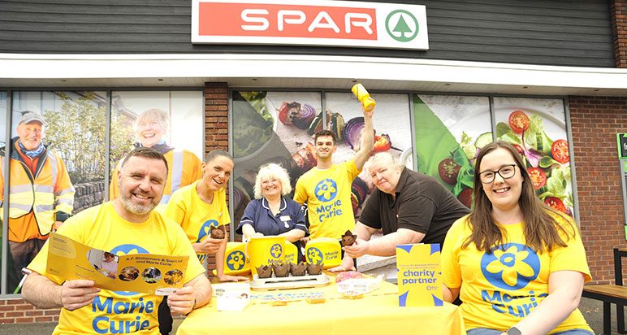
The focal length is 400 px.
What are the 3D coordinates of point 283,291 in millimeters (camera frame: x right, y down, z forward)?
(-152, 637, 2062)

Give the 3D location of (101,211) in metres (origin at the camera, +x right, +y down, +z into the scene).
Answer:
(-1.03, 0.21, 1.96)

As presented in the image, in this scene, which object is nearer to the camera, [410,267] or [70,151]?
[410,267]

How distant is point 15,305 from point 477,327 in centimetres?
580

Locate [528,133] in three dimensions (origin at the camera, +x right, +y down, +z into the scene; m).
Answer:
(3.55, -0.56, 6.64)

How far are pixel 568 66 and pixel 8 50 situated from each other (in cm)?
859

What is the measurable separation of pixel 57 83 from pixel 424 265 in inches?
226

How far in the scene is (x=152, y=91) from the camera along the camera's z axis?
19.0 feet

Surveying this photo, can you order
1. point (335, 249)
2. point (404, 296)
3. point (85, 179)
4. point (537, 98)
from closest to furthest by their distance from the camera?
point (404, 296) → point (335, 249) → point (85, 179) → point (537, 98)

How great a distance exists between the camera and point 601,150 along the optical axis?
22.2ft

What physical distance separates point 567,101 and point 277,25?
4.99 m

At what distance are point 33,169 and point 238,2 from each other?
12.1ft

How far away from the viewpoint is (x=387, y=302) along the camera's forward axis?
70.6 inches

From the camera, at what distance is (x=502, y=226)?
77.0 inches

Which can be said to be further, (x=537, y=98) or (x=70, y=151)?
(x=537, y=98)

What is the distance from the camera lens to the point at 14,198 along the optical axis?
5.38 meters

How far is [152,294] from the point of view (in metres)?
1.73

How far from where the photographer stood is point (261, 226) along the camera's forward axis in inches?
131

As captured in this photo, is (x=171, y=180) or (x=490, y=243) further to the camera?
(x=171, y=180)

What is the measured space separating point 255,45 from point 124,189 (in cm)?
448

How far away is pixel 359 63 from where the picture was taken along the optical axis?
5859 mm

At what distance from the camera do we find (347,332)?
157 centimetres

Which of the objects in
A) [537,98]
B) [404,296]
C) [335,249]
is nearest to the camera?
[404,296]
